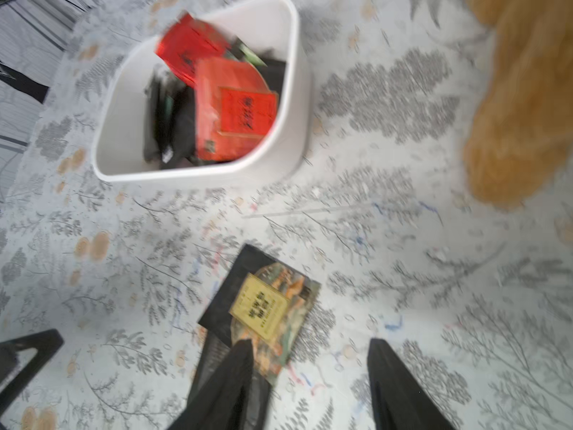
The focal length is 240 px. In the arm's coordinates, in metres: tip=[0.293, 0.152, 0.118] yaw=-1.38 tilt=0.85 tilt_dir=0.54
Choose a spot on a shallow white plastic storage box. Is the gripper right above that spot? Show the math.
Shallow white plastic storage box: at (261, 21)
Where the gripper would land: (359, 328)
Offset right in the picture ≈ -0.067 m
Offset up in the picture ≈ 0.253 m
Picture right, in the arm's axes = (cos(yaw), sin(yaw)) = (cos(-1.38), sin(-1.38)) = (0.190, -0.982)
Picture up, in the arm's axes = (-sin(yaw), cos(yaw)) = (0.982, 0.190)
Move = offset right · picture right + offset up · picture up = -0.067 · (0.190, -0.982) + 0.253 · (0.982, 0.190) = (0.236, 0.114) m
Goal = tip + move = (0.293, 0.152) + (0.236, 0.114) = (0.529, 0.266) m
Length of the move = √(0.236² + 0.114²) = 0.262 m
Lined up (within 0.02 m)? 0.262 ≥ 0.02, so no
